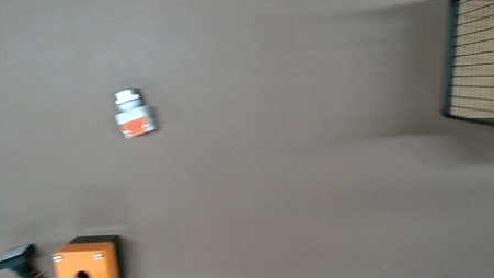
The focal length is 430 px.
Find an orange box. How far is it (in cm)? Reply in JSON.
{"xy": [88, 263], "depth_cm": 58.0}
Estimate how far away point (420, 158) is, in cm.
59.7
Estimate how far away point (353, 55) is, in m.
0.569
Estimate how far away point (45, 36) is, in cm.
57.4
